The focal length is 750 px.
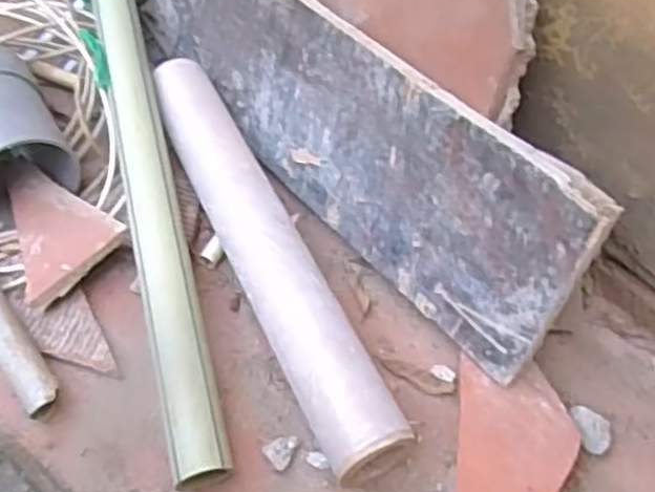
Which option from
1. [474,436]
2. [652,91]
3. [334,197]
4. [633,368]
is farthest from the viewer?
[334,197]

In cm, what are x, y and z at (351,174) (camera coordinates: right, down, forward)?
(2.4, -7.2, 74.3)

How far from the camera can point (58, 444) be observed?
0.69m

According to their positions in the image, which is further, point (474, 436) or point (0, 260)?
point (0, 260)

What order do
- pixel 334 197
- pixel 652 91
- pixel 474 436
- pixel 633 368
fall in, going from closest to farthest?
pixel 652 91 → pixel 474 436 → pixel 633 368 → pixel 334 197

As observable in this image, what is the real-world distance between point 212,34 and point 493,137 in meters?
0.43

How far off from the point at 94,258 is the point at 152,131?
0.15m

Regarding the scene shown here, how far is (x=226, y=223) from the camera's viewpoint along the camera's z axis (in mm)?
749

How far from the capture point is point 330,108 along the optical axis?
2.440 feet

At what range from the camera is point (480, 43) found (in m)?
0.60

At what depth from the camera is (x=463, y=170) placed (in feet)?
2.06

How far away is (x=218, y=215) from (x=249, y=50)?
200mm

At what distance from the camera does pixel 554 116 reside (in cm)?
66.4

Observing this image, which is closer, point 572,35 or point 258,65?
point 572,35

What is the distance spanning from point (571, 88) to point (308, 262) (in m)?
0.29

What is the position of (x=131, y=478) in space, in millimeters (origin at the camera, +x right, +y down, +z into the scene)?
(-168, 200, 667)

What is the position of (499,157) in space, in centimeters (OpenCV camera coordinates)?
(14.0, -7.2, 59.7)

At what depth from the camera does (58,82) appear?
3.222 ft

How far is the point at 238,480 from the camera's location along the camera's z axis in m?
0.66

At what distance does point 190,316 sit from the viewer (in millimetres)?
690

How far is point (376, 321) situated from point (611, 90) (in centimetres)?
31.3

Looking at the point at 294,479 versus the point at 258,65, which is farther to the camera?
the point at 258,65

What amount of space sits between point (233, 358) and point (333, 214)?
17.9cm
